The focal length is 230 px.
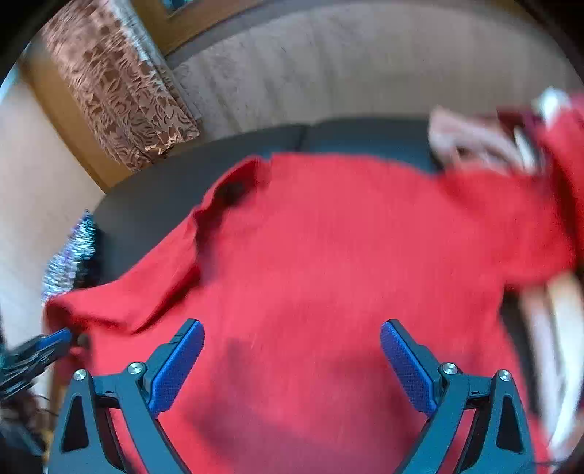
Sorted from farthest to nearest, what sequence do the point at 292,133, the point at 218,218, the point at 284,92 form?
the point at 284,92 > the point at 292,133 > the point at 218,218

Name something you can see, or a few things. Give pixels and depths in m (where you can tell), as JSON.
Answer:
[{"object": "brown patterned curtain", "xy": [120, 98]}, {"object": "beige ribbed wall", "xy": [329, 66], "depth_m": 0.402}]

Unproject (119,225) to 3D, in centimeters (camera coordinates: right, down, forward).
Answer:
(-41.3, -6.7, 41.8)

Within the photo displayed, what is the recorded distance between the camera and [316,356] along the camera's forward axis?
146 millimetres

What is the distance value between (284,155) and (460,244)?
23.4 centimetres

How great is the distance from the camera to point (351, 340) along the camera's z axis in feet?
0.478

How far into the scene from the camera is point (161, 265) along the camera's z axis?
0.716 feet

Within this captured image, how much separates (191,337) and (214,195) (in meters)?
0.188

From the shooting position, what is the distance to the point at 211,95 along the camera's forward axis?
53.3 cm

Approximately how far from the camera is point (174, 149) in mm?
583

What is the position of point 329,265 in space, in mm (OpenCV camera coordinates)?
(31, 11, 184)

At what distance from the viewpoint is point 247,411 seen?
0.427 feet

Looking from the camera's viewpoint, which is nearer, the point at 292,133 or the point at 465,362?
the point at 465,362

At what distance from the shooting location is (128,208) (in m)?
0.452

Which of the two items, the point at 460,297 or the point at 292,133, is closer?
the point at 460,297

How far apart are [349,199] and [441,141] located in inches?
6.11

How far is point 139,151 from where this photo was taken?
0.557 metres

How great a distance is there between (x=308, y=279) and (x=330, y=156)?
6.53 inches
